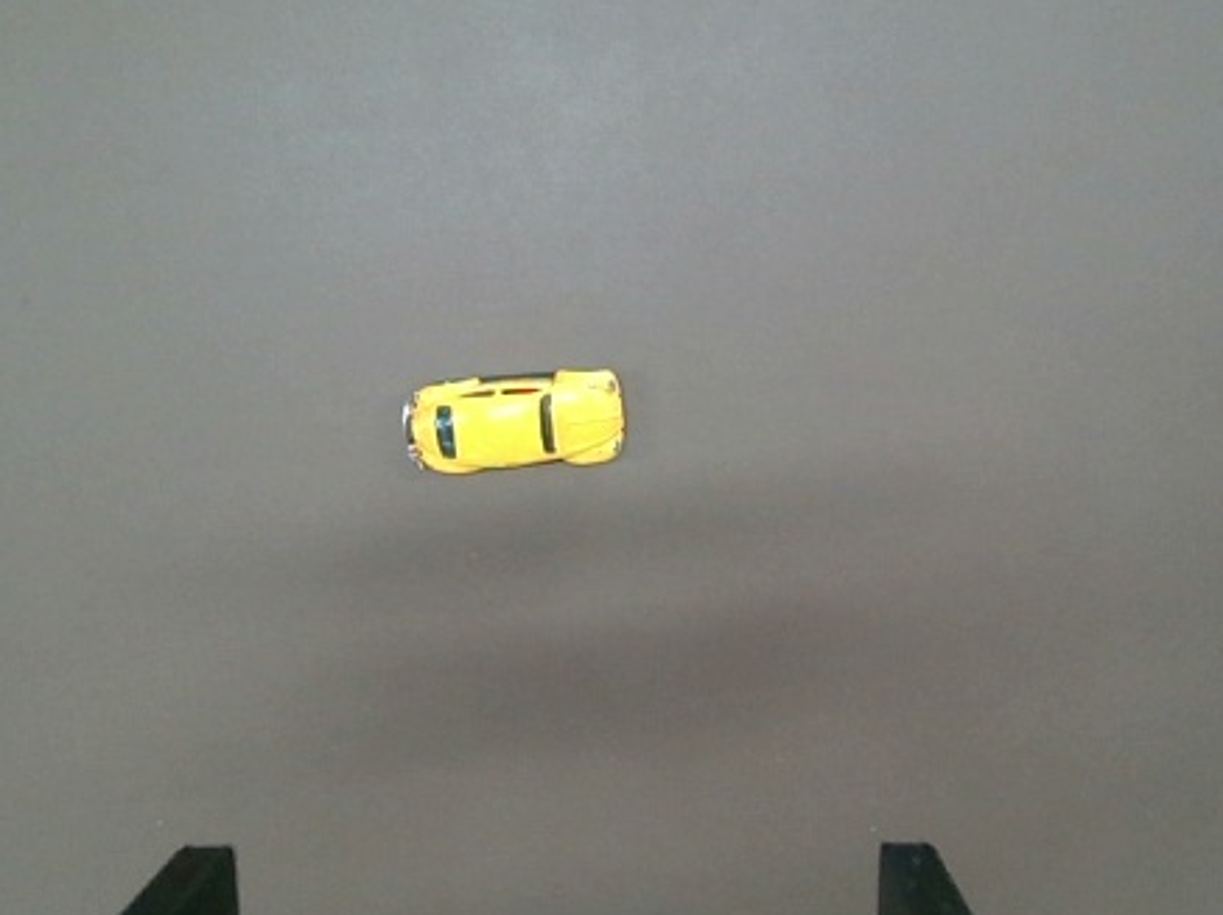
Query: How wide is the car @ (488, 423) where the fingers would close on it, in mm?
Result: 45 mm
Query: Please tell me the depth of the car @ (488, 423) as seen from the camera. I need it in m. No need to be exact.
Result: 0.53 m
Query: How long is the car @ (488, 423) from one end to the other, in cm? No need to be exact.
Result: 11 cm
